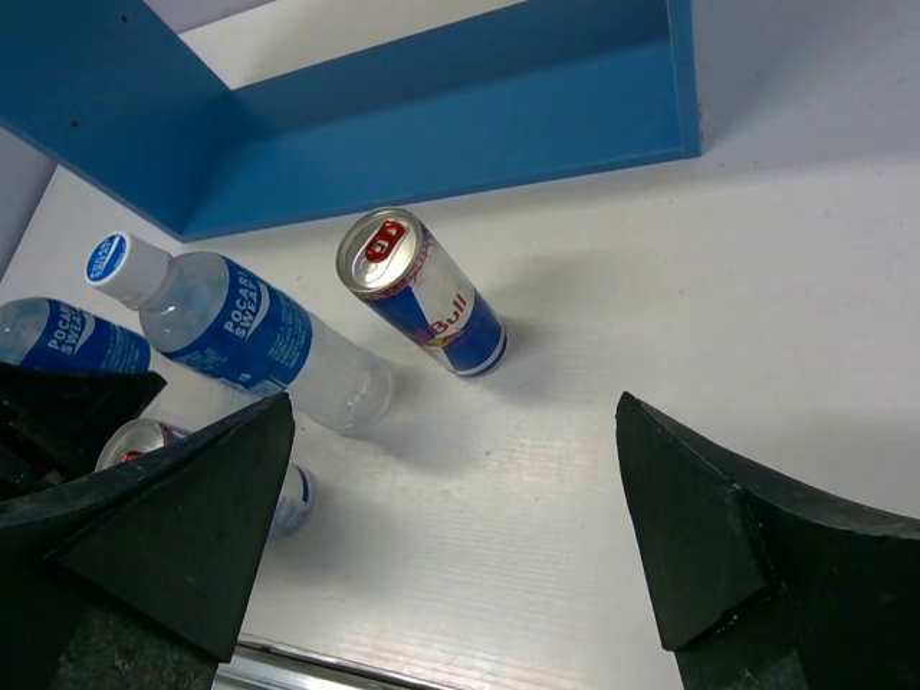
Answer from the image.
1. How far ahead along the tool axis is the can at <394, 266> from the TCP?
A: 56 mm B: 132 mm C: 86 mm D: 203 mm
B
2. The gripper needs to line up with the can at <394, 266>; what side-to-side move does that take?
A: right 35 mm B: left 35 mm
B
